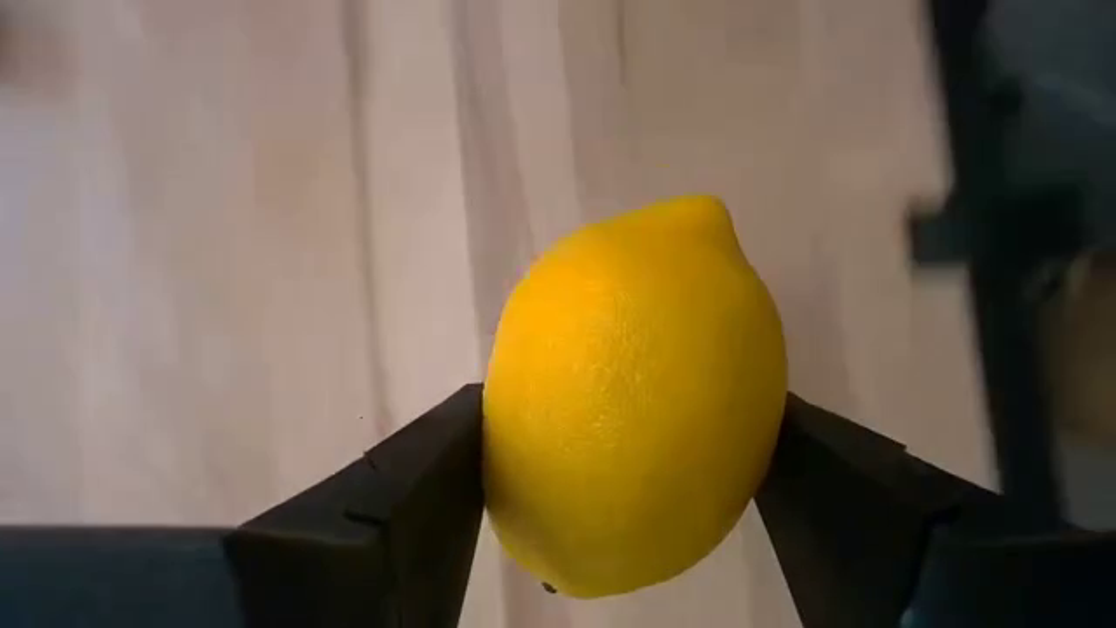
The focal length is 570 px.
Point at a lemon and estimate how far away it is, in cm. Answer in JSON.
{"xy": [635, 393], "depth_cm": 7.7}
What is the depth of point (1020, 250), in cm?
20.3
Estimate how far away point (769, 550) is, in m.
0.209
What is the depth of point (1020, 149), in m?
0.207
